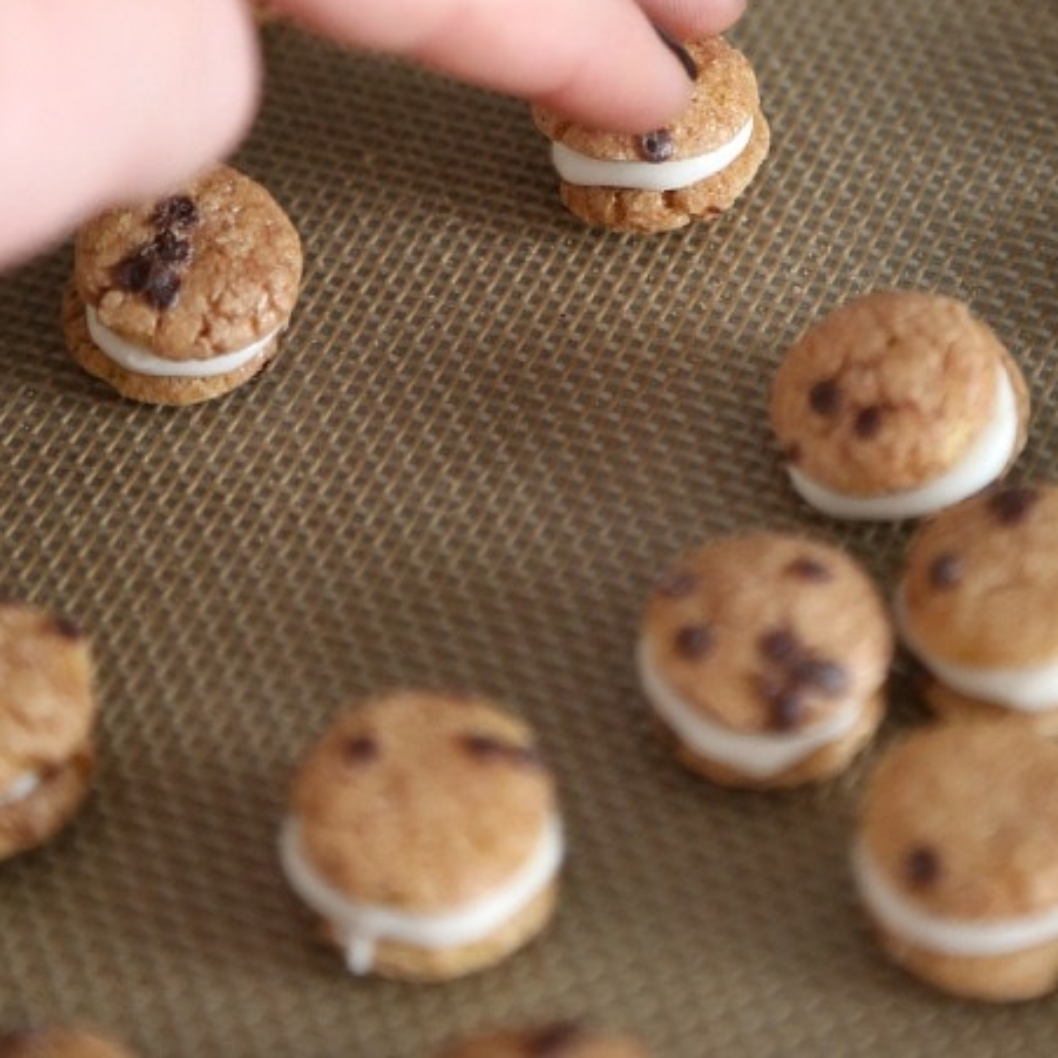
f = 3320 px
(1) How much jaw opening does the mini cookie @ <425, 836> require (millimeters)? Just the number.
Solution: 24
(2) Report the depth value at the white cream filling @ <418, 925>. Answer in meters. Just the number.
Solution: 0.286
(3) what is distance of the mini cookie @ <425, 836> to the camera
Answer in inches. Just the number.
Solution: 11.2
